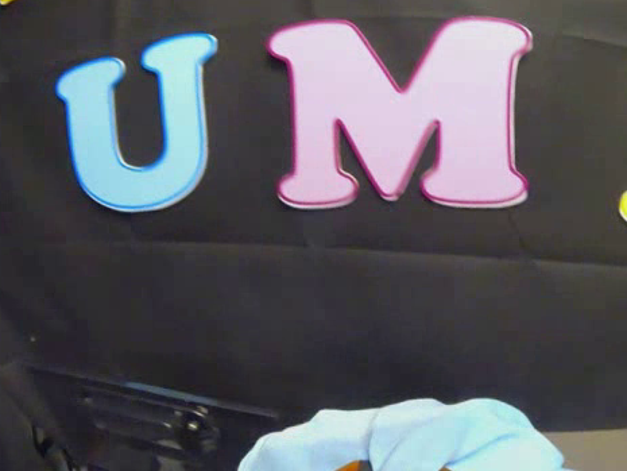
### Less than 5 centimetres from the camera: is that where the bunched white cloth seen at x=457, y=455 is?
no

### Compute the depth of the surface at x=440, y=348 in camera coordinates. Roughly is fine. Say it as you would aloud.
sixty-six centimetres

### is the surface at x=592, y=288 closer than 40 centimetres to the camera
no

